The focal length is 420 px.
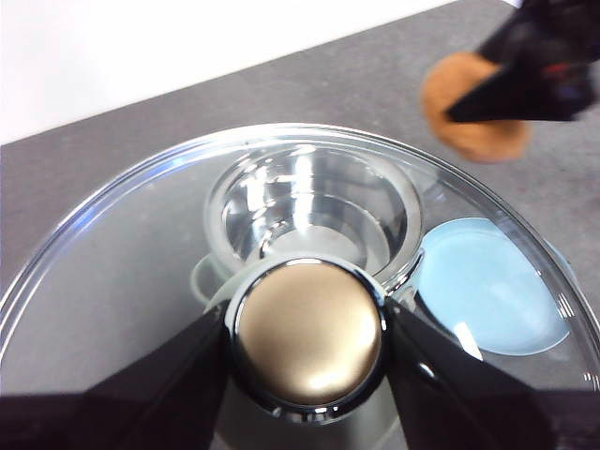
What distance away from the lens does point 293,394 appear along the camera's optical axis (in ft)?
0.319

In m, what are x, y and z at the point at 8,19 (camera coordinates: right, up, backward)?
(-0.424, 0.294, -0.601)

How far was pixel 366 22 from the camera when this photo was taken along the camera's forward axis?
98.2 centimetres

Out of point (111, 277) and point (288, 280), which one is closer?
point (288, 280)

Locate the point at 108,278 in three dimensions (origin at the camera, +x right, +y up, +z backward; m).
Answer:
(-0.264, -0.071, -0.569)

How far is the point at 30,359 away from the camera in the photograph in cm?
50.0

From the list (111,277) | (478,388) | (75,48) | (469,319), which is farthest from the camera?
(75,48)

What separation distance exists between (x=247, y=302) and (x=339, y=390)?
0.102 ft

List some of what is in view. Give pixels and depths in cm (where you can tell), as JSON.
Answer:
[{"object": "steamer", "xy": [314, 211]}, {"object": "plate", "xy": [487, 292], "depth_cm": 54.7}, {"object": "potato", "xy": [448, 86]}, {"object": "glass lid", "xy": [123, 282]}]

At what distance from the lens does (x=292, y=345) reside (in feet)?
0.335

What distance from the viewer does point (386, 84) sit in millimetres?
843

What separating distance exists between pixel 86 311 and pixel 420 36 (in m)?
0.868

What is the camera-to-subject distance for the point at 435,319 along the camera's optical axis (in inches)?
20.51

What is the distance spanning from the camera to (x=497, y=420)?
65 mm

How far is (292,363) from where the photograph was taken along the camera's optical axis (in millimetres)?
100

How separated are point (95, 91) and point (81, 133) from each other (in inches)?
3.06

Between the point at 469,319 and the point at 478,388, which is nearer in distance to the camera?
the point at 478,388

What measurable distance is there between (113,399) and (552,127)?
33.79 inches
